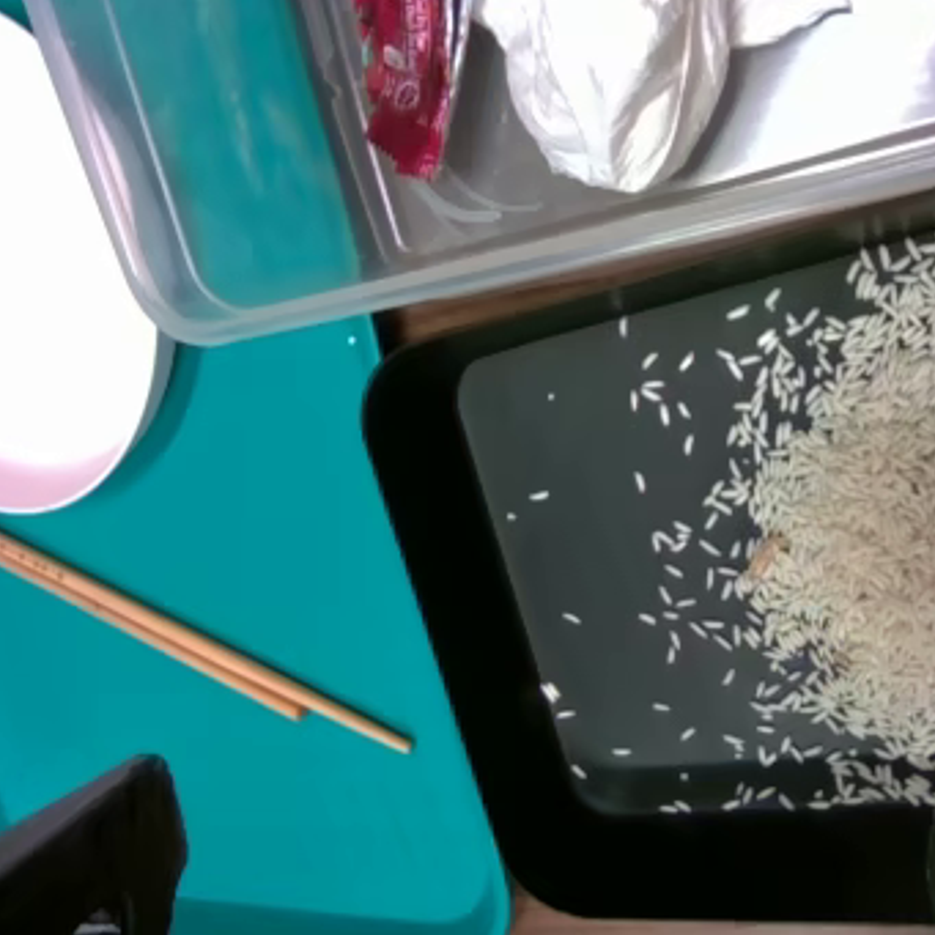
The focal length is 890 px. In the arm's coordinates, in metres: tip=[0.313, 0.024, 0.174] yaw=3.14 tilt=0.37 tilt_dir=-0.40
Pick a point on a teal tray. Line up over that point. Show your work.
Teal tray: at (234, 527)
Where the gripper would land: (766, 436)
Error right in the picture ~ -0.197 m
Error up in the picture ~ -0.053 m
Picture right, in the arm's axes = (cos(yaw), sin(yaw)) = (cos(3.14), sin(3.14)) = (-1.000, 0.002)
Picture up, in the arm's axes = (-sin(yaw), cos(yaw)) = (-0.002, -1.000)
Move = error right * picture right + error up * picture up = -0.197 * (-1.000, 0.002) + (-0.053) * (-0.002, -1.000) = (0.197, 0.053) m
Target = tip + move = (0.313, 0.024) + (0.197, 0.053) = (0.510, 0.077) m
Length of the move = sqrt(0.197**2 + 0.053**2) = 0.204 m
Already lined up (within 0.02 m)? 0.204 >= 0.02, so no
